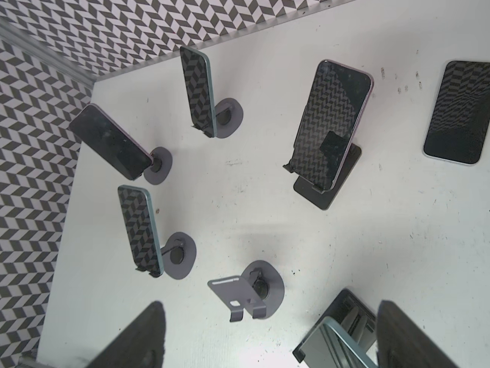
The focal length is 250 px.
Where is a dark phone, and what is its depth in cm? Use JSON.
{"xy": [341, 90], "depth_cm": 30.0}
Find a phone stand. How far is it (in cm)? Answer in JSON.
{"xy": [252, 292], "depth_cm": 35.3}
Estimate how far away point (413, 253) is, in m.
0.360
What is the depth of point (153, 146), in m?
0.613
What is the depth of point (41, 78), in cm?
69.6
